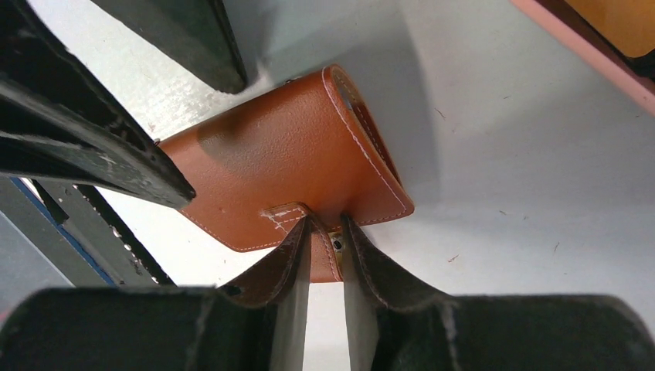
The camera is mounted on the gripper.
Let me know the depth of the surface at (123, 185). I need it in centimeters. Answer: 10 centimeters
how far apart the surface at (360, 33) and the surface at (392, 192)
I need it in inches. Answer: 2 inches
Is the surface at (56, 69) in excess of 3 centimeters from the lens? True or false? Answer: true
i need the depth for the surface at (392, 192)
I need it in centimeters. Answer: 13 centimeters
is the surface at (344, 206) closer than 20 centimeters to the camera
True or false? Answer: true
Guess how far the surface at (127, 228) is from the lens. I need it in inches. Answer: 9 inches
